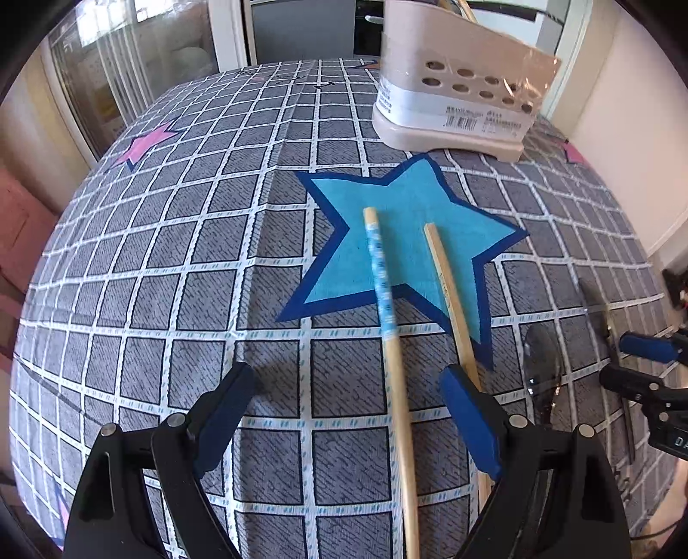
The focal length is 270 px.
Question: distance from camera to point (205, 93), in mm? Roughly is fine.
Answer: It's roughly 288 millimetres from the lens.

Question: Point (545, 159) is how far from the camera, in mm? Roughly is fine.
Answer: Maybe 224 millimetres.

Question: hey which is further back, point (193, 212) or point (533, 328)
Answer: The more distant is point (193, 212).

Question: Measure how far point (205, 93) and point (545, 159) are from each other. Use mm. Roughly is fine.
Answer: roughly 497 millimetres

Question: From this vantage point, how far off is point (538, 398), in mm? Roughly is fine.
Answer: About 111 millimetres from the camera.

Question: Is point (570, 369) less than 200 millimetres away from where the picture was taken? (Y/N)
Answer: Y

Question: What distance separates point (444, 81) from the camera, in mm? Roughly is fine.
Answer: Looks like 139 millimetres.

